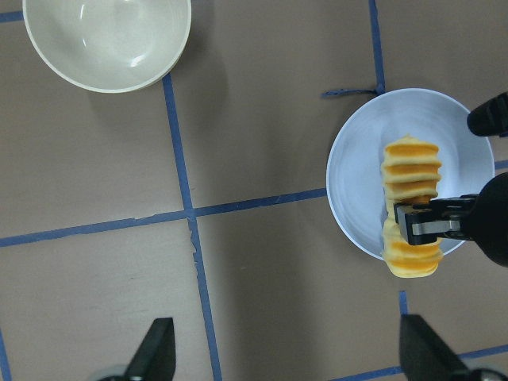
[request] How long is a straight line from the fingertips to the plate @ 422,113 (centimetres)? Answer in a sentence.
[reply] It measures 38.1 cm.
